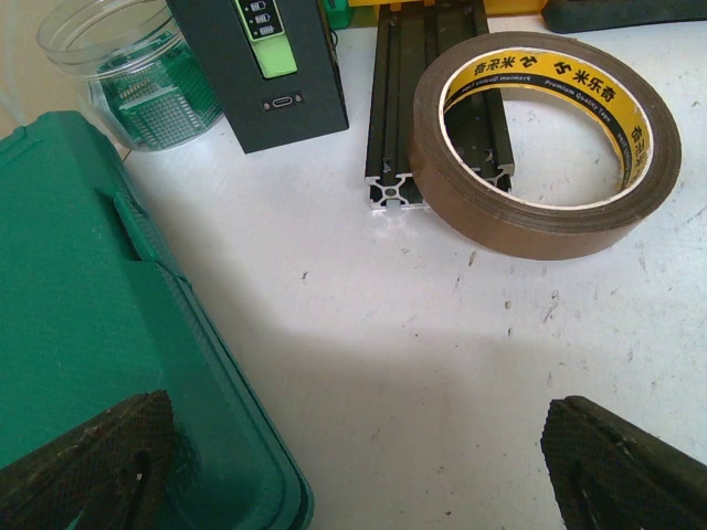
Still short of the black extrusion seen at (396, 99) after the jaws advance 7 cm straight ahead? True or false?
true
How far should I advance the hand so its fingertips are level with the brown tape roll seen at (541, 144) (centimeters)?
About 12.9 cm along the axis.
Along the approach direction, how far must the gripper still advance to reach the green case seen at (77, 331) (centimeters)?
It's 3.8 cm.
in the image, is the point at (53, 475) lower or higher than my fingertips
The point at (53, 475) is lower in the image.
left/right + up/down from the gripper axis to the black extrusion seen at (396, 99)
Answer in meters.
Move 0.014 m to the right and 0.057 m up.
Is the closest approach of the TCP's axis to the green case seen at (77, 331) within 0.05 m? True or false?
false
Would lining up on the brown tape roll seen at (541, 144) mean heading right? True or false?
true
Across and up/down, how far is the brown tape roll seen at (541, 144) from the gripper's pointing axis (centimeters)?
To line the gripper up with the brown tape roll seen at (541, 144) in its own frame, it should move 8.0 cm to the right and 3.9 cm up.
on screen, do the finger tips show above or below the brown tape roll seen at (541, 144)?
In the photo, the finger tips are below the brown tape roll seen at (541, 144).
